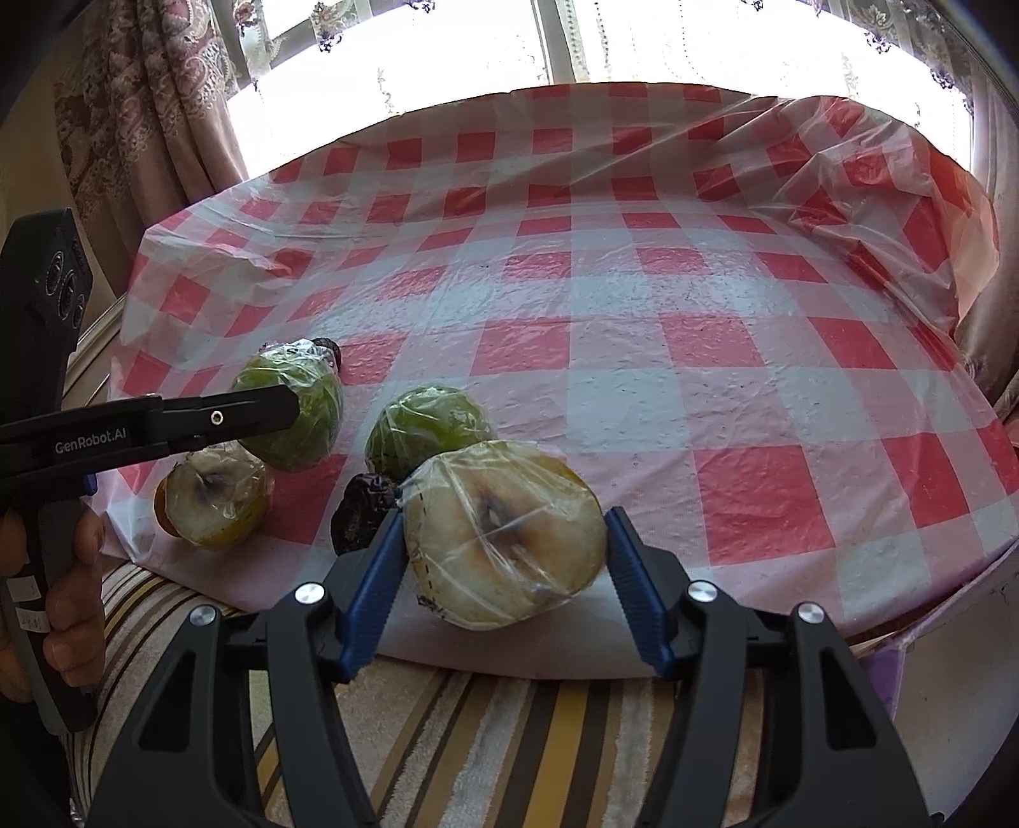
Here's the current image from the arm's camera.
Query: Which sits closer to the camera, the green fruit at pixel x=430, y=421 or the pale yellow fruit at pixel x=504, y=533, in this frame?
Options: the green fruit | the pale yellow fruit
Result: the pale yellow fruit
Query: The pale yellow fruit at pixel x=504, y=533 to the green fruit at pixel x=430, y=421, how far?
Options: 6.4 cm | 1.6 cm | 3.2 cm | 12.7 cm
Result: 6.4 cm
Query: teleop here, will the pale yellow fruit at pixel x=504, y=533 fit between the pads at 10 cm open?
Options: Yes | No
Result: Yes
